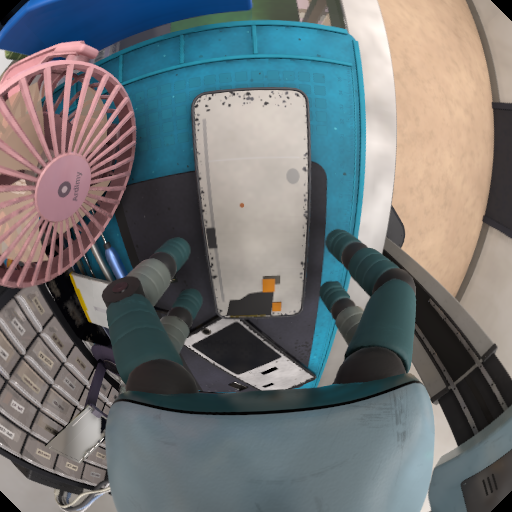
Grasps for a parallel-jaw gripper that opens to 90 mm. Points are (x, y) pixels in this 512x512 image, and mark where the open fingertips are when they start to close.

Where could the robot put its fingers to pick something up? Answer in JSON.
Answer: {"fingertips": [[186, 220], [323, 213]]}

